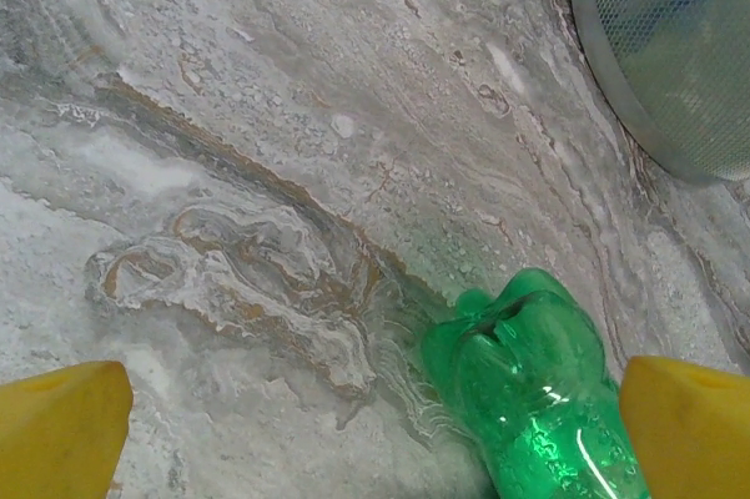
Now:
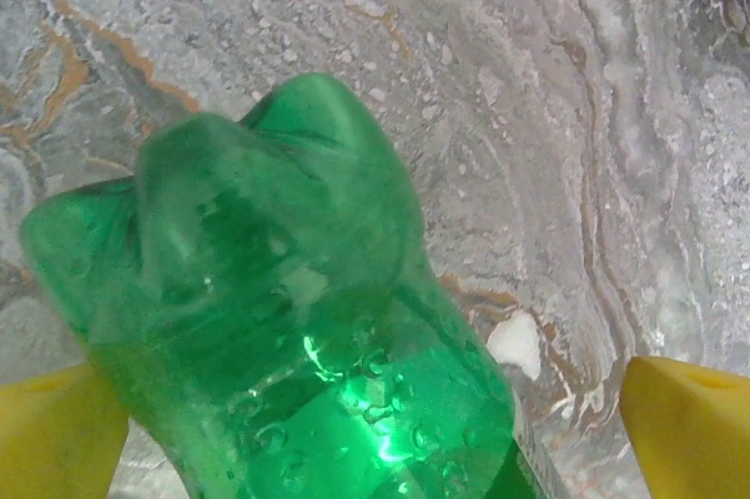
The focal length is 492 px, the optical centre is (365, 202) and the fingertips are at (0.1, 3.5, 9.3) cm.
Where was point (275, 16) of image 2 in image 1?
[453, 231]
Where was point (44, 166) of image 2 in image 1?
[366, 328]
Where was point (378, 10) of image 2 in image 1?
[496, 220]
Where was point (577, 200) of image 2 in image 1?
[602, 315]
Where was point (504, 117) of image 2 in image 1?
[560, 272]
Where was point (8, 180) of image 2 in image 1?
[352, 338]
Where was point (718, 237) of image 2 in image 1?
[675, 329]
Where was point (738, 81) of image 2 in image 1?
[663, 234]
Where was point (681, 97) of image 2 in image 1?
[639, 247]
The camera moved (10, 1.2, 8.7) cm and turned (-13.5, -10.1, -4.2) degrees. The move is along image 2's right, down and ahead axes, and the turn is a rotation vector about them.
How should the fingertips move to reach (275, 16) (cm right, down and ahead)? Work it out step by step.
Match in image 1: (453, 231)
Lens distortion: small
Without the rotation = (453, 231) rotated by (13.5, 10.1, 4.2) degrees = (550, 123)
Parallax in x = 550 − 275 = 275 px
Pixels from centre = 550 − 365 = 185 px
Depth = (focal length × move right − pixels from centre × move ahead) / parallax = (492 × 10 − 185 × 8.7) / 275 = (4920 − 1609.5) / 275 = 3310.5 / 275 = 12.0 cm
Right of the camera = (x − centre x) × depth / focal length = (275 − 365) × 12.0 / 492 = -2.2 cm
Down from the camera = (y − centre y) × depth / focal length = (16 − 202) × 12.0 / 492 = -4.5 cm
From the fingertips = (right, down, depth) − fingertips = (-2.2, -4.5, 12.0) − (0.1, 3.5, 9.3) = (-2.3, -8.0, 2.7) cm
Between the fingers? no
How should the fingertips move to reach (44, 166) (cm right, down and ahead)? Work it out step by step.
Match in image 1: (366, 328)
Lens distortion: small
Without the rotation = (366, 328) rotated by (13.5, 10.1, 4.2) degrees = (448, 213)
Parallax in x = 448 − 44 = 404 px
Pixels from centre = 448 − 365 = 83 px
Depth = (focal length × move right − pixels from centre × move ahead) / parallax = (492 × 10 − 83 × 8.7) / 404 = (4920 − 722.1) / 404 = 4197.9 / 404 = 10.4 cm
Right of the camera = (x − centre x) × depth / focal length = (44 − 365) × 10.4 / 492 = -6.8 cm
Down from the camera = (y − centre y) × depth / focal length = (166 − 202) × 10.4 / 492 = -0.8 cm
From the fingertips = (right, down, depth) − fingertips = (-6.8, -0.8, 10.4) − (0.1, 3.5, 9.3) = (-6.9, -4.3, 1.1) cm
Between the fingers? no
